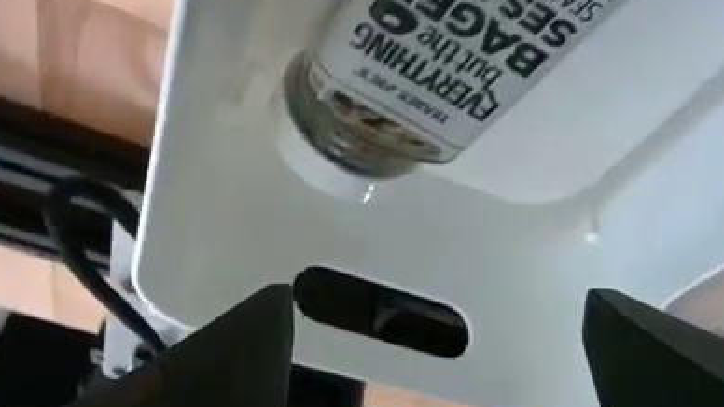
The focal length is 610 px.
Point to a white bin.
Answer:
(236,92)

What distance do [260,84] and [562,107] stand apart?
9.4 cm

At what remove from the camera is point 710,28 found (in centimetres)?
15.8

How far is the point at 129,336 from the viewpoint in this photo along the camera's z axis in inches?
12.70

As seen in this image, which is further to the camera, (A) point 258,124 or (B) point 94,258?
(B) point 94,258

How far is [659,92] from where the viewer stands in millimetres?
176

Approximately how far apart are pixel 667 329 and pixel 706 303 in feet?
0.67

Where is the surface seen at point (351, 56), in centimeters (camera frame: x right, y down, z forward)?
(-0.2, -3.1, 12.7)

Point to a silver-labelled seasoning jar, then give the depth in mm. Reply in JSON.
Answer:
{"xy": [458, 17], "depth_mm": 117}

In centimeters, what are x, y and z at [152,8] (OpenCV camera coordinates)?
(-6.2, -5.8, 18.1)

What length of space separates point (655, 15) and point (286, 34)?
101mm

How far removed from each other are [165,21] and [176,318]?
9.1 centimetres

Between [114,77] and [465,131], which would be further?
[114,77]

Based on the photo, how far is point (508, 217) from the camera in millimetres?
220

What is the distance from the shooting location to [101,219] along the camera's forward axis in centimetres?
26.0

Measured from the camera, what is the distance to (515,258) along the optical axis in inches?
8.50

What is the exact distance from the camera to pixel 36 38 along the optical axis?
0.20 m

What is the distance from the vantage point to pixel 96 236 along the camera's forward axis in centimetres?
26.4

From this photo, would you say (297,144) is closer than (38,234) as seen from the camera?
Yes
